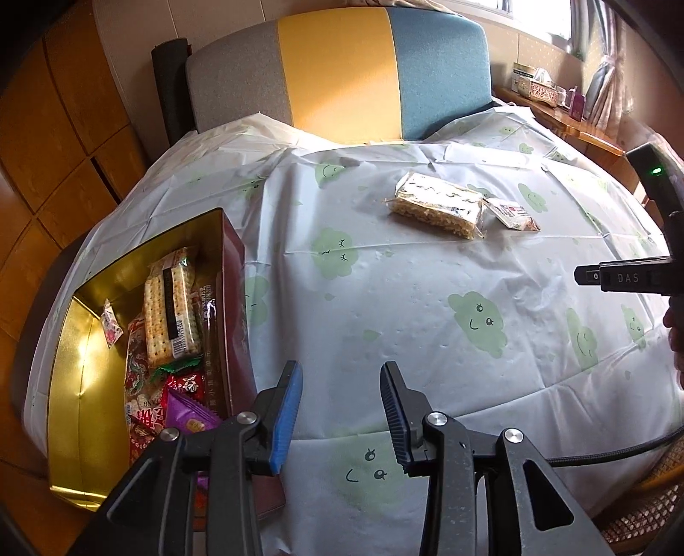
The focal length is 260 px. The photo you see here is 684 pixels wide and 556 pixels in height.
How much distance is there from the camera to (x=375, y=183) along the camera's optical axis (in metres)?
0.32

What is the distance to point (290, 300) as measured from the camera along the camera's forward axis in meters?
0.22

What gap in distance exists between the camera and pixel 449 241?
0.831 feet

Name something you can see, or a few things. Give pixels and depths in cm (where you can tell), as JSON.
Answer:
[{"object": "gold-lined box", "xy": [77, 342]}, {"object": "purple packet", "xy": [188, 419], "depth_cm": 13.0}, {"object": "white wrapped bar", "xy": [513, 214], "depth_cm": 24.7}, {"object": "cracker pack", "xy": [171, 308], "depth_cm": 19.0}]

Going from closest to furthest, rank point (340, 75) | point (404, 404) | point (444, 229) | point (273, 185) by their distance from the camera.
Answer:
point (404, 404) → point (444, 229) → point (273, 185) → point (340, 75)

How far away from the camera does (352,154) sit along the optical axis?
366 mm

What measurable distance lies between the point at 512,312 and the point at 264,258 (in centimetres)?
24.6

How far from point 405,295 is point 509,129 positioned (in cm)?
80.3

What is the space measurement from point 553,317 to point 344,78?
0.90 meters

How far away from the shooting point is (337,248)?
0.26 meters

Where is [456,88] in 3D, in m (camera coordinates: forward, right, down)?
(0.639, 0.412, -0.743)

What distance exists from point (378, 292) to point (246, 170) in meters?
0.33

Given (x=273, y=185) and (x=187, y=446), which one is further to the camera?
(x=273, y=185)

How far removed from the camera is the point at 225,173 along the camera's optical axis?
0.40 meters

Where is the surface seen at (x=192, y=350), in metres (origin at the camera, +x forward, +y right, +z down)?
(0.178, -0.115, 0.040)

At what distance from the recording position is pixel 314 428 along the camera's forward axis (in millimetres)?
164

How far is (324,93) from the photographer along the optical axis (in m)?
0.69

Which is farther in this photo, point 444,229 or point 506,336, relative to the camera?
point 444,229
